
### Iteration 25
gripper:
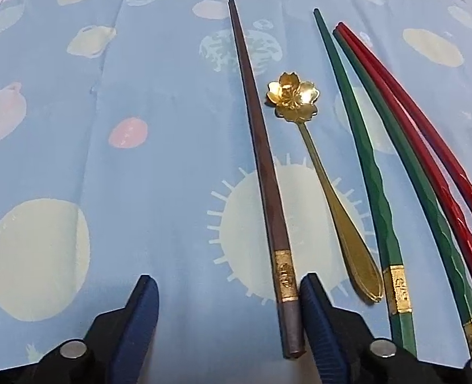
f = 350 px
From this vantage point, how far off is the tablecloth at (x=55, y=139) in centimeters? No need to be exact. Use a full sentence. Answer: The camera's distance to the tablecloth at (x=55, y=139) comes out to 16 cm.
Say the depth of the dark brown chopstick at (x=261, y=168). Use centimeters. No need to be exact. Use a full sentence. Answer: Measured from the camera, the dark brown chopstick at (x=261, y=168) is 15 cm away.

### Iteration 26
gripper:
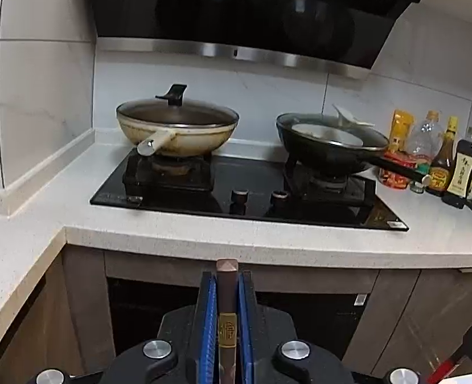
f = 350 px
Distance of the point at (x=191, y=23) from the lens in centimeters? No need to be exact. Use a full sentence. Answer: Along the camera's viewing axis, the point at (x=191, y=23) is 95 cm out.

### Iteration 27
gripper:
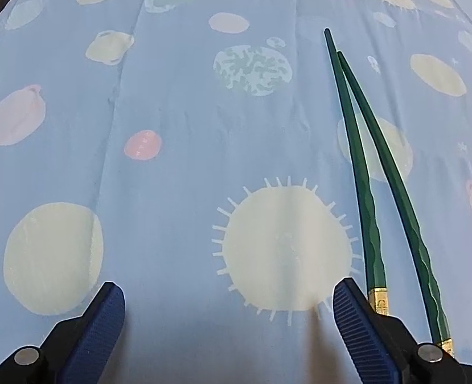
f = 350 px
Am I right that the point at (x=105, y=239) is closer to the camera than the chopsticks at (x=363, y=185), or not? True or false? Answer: True.
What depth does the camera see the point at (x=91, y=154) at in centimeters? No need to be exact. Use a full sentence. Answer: The point at (x=91, y=154) has a depth from the camera of 17 cm.
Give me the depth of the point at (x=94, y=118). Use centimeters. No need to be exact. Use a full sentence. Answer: The camera's distance to the point at (x=94, y=118) comes out to 18 cm.
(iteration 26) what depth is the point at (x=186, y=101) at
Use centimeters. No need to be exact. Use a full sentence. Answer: The estimated depth of the point at (x=186, y=101) from the camera is 89 cm.

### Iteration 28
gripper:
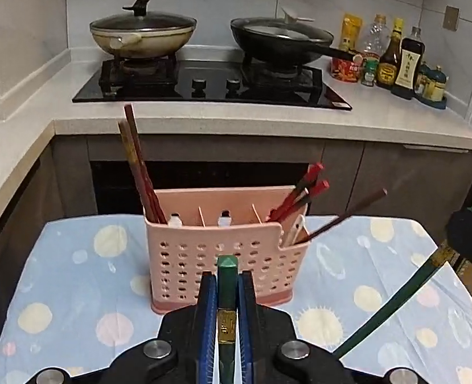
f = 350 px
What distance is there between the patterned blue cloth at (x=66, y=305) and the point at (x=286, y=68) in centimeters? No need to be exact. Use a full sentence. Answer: The distance from the patterned blue cloth at (x=66, y=305) to the point at (x=286, y=68) is 90 cm.
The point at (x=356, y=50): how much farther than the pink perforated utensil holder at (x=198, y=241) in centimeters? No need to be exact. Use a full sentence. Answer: The point at (x=356, y=50) is more remote from the camera than the pink perforated utensil holder at (x=198, y=241) by 92 cm.
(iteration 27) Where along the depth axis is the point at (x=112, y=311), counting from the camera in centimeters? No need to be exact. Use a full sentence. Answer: The estimated depth of the point at (x=112, y=311) from the camera is 11 cm.
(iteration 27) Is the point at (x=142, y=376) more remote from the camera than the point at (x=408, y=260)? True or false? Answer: False.
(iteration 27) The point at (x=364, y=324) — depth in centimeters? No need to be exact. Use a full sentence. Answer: The estimated depth of the point at (x=364, y=324) from the camera is 9 cm.
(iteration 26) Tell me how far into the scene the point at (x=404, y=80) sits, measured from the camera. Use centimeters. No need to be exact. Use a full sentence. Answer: The camera is separated from the point at (x=404, y=80) by 113 cm.
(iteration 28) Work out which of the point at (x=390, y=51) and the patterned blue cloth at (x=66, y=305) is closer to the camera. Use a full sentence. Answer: Between the patterned blue cloth at (x=66, y=305) and the point at (x=390, y=51), the nearer to the camera turns out to be the patterned blue cloth at (x=66, y=305).
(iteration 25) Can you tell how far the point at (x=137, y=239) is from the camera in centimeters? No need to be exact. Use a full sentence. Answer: Measured from the camera, the point at (x=137, y=239) is 13 cm away.
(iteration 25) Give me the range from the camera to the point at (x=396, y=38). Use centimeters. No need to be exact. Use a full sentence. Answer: The depth of the point at (x=396, y=38) is 23 cm.
